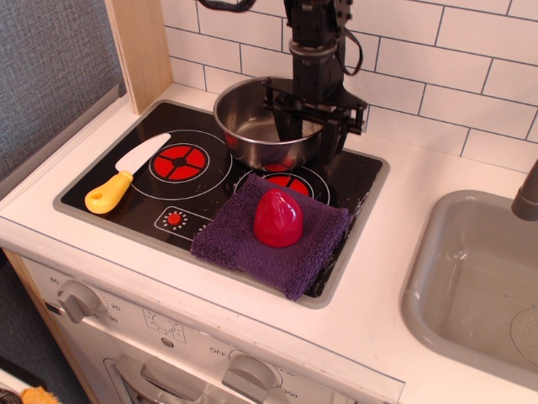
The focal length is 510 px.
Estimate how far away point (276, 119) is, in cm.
48.6
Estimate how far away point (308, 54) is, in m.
0.420
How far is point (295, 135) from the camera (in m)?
0.508
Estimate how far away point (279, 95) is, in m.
0.481
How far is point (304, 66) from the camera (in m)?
0.438
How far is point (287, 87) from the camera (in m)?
0.470
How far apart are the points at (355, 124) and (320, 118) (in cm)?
3.5
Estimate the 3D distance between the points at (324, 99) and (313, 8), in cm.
7.8
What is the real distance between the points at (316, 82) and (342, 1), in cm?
6.8
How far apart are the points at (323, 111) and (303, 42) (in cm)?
6.9
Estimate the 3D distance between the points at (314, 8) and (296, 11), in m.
0.016
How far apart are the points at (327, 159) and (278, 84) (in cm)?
8.3
